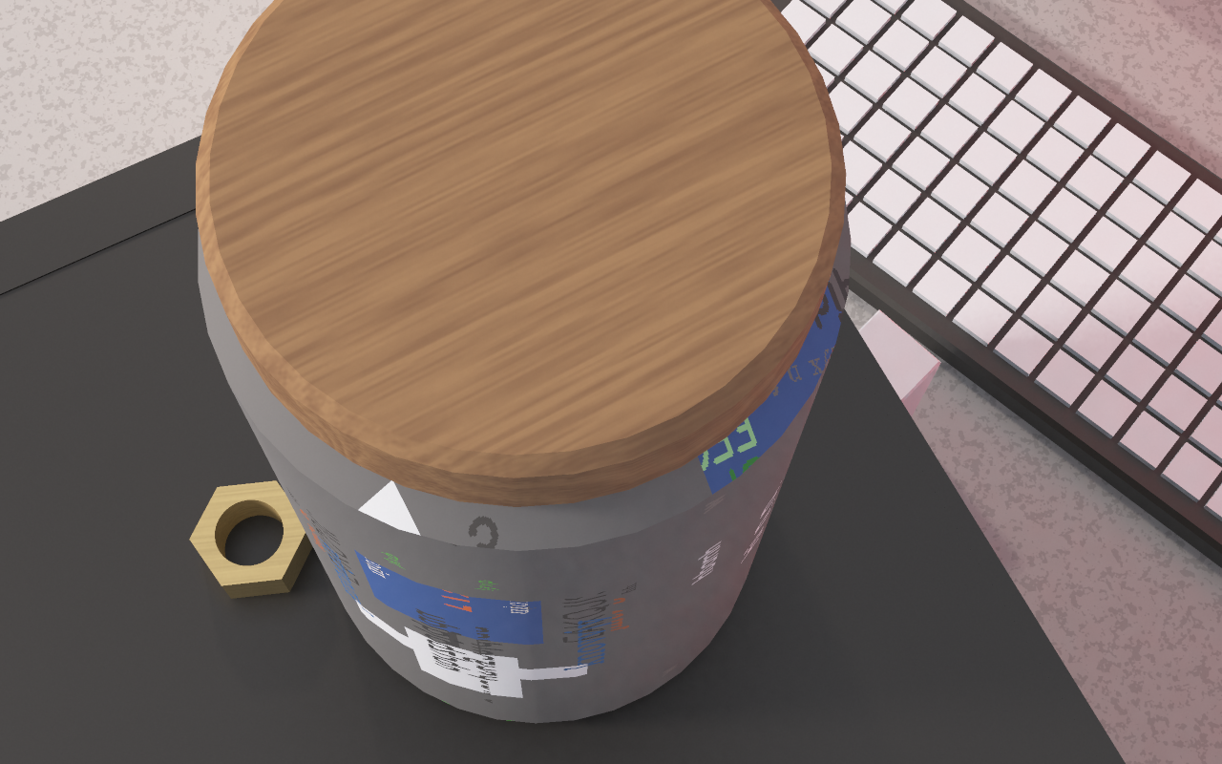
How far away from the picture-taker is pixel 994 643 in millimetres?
330

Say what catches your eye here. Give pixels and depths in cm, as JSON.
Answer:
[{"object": "nut", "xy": [235, 511], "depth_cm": 32.9}]

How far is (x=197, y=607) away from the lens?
1.078ft

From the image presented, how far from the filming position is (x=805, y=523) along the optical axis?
0.337m

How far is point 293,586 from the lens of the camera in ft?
1.084

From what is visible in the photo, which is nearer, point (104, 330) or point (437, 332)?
point (437, 332)

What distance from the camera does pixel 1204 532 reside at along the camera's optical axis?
0.631 meters

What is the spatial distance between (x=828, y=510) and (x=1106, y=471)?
13.24 inches

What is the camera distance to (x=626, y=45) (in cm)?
20.7

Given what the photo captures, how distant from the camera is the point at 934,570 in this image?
0.334 m

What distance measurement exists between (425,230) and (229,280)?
0.023 meters

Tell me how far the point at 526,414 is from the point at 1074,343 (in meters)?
0.499

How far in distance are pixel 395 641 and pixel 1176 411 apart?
43.8cm

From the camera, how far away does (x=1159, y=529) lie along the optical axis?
2.119ft

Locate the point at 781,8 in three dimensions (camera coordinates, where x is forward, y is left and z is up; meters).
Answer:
(0.707, -0.070, 0.153)

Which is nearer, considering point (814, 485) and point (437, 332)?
point (437, 332)

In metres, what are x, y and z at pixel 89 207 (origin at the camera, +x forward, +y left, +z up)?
(0.357, 0.108, 0.036)

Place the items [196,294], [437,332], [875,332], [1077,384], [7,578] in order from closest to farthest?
1. [437,332]
2. [7,578]
3. [196,294]
4. [875,332]
5. [1077,384]
